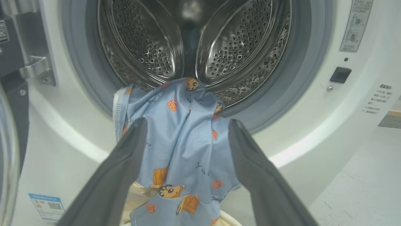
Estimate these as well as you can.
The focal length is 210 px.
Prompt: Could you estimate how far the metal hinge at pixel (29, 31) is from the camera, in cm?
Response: Depth: 22.3 cm.

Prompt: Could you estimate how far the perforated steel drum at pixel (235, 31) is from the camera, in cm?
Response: Depth: 59.0 cm.

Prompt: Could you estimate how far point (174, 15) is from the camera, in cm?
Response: Depth: 55.1 cm.

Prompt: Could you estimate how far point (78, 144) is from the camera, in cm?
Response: Depth: 32.9 cm.

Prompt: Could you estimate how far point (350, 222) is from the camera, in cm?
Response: Depth: 68.0 cm.

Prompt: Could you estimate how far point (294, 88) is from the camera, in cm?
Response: Depth: 29.9 cm.

